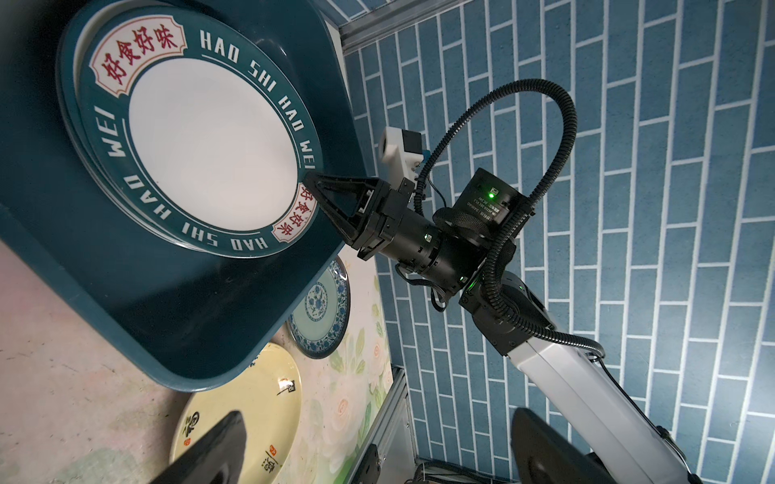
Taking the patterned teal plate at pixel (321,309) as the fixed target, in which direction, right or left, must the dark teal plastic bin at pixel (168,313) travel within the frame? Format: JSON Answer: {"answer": "right"}
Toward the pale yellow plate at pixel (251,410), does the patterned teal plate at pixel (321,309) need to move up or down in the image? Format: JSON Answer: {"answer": "down"}
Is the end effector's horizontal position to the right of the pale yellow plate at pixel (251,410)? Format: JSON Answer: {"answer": true}
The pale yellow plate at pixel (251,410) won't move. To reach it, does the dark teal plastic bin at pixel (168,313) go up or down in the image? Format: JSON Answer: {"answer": "down"}
